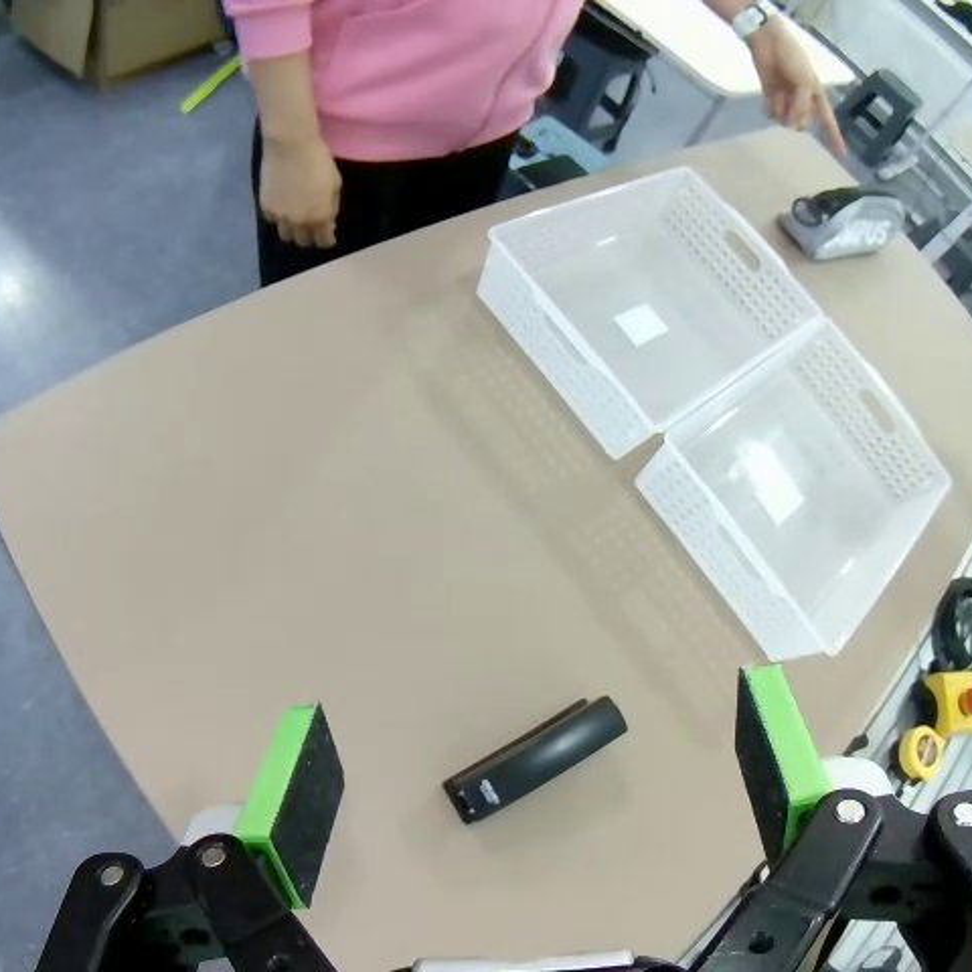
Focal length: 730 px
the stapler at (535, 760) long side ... 0.122 metres.
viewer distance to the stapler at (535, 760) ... 0.435 metres.
